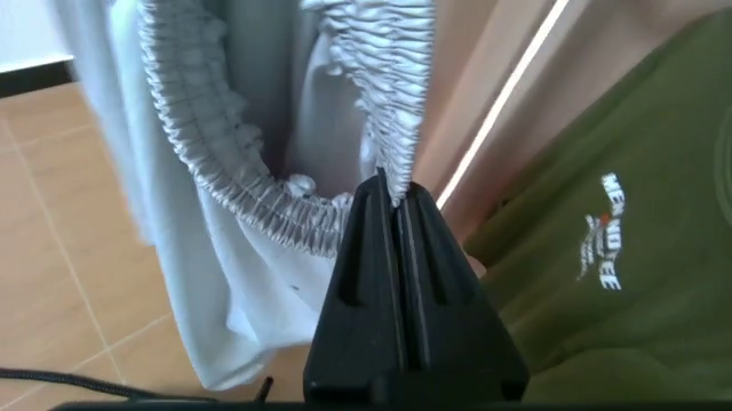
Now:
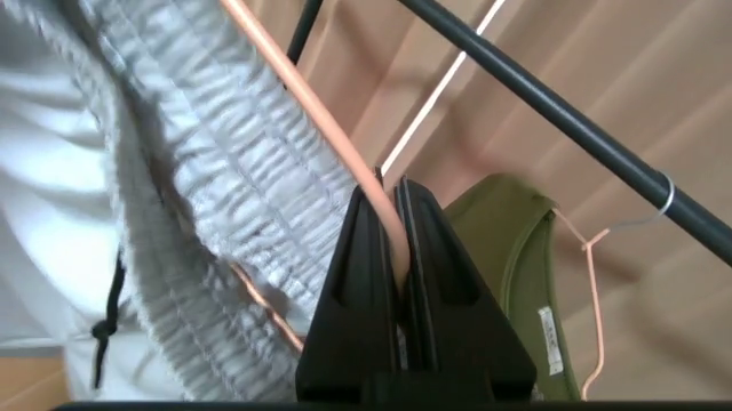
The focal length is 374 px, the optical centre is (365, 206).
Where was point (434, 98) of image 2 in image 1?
out of view
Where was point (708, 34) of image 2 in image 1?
out of view
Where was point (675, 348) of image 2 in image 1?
out of view
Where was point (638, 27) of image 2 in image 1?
out of view
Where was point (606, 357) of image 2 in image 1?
out of view
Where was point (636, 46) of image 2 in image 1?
out of view
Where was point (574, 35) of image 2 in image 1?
out of view
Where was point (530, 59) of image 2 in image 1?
out of view
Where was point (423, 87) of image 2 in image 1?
out of view
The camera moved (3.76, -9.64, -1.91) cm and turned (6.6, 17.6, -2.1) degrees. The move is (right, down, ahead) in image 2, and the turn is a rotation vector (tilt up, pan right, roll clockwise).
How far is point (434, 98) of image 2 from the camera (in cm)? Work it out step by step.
In image 1: out of view, so can't triangulate
Depth by eye ≈ 55.6 cm
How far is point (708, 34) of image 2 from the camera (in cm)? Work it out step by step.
In image 1: out of view, so can't triangulate
Depth by eye ≈ 36.6 cm
